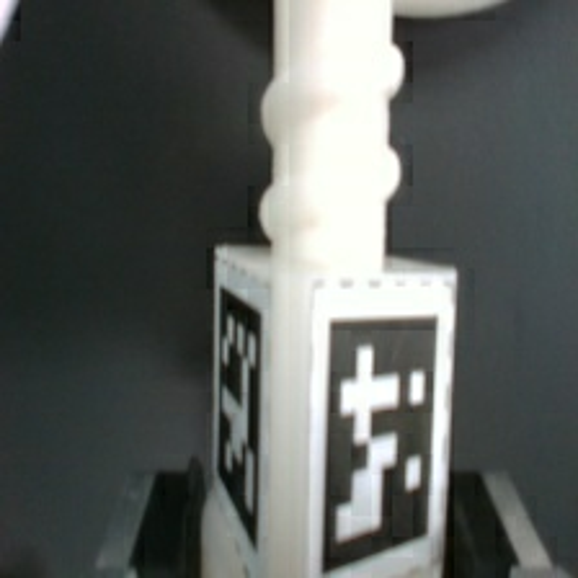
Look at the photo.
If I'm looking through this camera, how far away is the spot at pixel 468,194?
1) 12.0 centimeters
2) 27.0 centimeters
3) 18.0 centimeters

1

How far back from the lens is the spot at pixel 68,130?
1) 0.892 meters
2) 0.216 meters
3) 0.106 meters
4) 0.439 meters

3

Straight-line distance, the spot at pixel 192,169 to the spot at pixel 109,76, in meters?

0.024 meters

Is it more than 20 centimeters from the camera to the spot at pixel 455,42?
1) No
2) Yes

1

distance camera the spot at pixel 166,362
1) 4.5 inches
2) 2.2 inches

1

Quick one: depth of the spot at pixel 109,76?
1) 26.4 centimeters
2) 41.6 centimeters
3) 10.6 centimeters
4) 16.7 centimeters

3

